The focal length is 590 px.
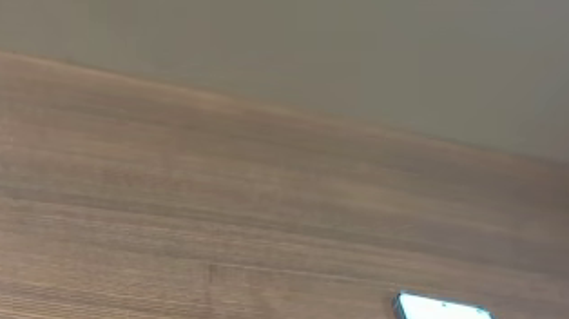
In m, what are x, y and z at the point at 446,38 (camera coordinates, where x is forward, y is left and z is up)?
(0.660, -0.169, 0.129)

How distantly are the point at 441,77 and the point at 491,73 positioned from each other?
0.058m

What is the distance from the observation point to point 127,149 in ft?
1.576

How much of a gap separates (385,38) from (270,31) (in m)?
0.123

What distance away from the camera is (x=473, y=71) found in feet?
2.264

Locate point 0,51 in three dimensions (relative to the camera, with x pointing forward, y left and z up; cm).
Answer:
(55.7, 28.7, 11.0)

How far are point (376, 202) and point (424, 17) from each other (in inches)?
8.67

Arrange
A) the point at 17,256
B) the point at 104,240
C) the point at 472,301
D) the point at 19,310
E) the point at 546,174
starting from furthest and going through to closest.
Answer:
the point at 546,174 → the point at 472,301 → the point at 104,240 → the point at 17,256 → the point at 19,310

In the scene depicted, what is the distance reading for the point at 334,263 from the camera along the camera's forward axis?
443 millimetres

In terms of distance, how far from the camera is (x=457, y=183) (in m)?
0.634

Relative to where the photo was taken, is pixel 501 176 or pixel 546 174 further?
pixel 546 174

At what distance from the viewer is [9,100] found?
0.483 m

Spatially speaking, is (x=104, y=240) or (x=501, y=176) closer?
(x=104, y=240)

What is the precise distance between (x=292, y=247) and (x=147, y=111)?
0.204m

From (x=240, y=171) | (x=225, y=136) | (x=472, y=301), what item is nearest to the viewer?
(x=472, y=301)

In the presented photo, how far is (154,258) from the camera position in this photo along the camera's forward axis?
37.8 cm

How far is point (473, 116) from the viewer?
2.373 feet

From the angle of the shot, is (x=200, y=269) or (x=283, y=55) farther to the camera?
(x=283, y=55)

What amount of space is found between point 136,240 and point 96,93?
215 millimetres

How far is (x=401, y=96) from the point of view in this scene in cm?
68.9

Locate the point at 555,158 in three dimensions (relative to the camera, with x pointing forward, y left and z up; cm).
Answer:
(78.3, -32.7, 0.2)

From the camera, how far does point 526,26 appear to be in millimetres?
672

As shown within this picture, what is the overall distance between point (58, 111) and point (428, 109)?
0.417 metres
